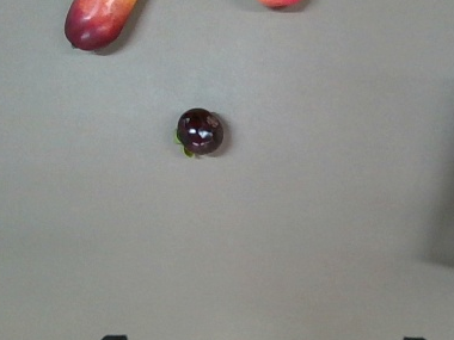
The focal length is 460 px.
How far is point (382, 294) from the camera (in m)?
0.644
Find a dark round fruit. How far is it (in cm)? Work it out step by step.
Location: (198, 130)
Endpoints: (177, 131), (222, 131)
Size in the image = 222 - 177 = 45 px
True size: about 5.7 cm
Depth = focal length * true size / size in the image = 460 * 5.7 / 45 = 58.3 cm
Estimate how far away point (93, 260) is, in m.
0.675
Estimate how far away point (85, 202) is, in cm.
66.6
